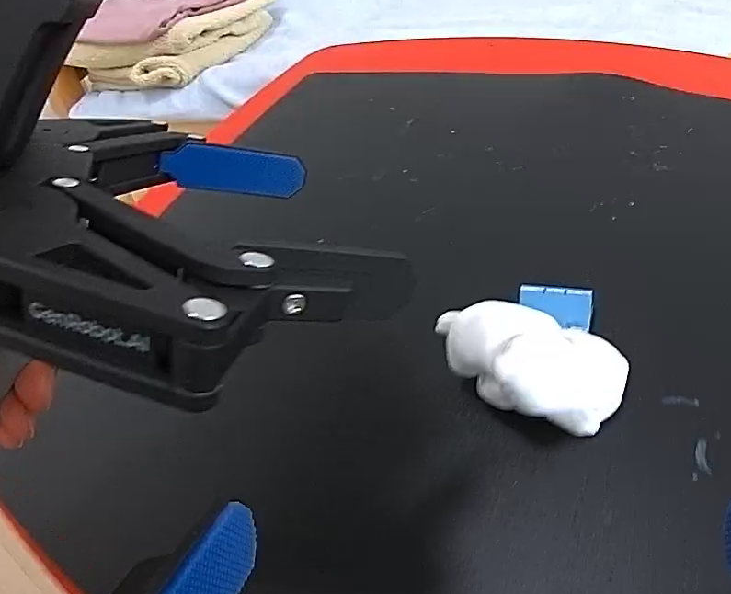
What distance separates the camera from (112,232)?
123 mm

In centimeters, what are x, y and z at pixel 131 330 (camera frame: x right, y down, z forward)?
(-4.4, 0.5, 9.9)

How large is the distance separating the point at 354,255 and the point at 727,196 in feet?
0.782

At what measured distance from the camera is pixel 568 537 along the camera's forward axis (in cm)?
17.5

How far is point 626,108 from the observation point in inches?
13.51

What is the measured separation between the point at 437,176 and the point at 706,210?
0.526 feet

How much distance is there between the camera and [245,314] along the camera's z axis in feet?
0.356

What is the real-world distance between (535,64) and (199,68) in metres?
0.554

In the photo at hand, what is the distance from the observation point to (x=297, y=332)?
286mm

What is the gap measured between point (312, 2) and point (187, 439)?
2.820ft

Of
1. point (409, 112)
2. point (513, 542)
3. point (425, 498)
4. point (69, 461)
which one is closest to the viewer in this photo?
point (513, 542)

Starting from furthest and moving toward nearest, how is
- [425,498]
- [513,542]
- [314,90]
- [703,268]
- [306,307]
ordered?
1. [314,90]
2. [703,268]
3. [425,498]
4. [513,542]
5. [306,307]

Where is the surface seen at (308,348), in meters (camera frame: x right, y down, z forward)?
(-0.028, 0.024, 0.276)

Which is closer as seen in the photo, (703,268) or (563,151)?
(703,268)

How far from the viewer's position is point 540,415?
0.627 ft

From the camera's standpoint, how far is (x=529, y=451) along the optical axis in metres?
0.203

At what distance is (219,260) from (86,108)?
3.354ft

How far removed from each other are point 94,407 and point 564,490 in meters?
0.257

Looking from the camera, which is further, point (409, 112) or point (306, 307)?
point (409, 112)

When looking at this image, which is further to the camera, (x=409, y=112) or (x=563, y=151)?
(x=409, y=112)

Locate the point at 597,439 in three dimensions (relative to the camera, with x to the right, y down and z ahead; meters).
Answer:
(0.086, 0.054, 0.196)

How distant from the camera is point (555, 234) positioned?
27.8 cm

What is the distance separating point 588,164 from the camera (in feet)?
1.022
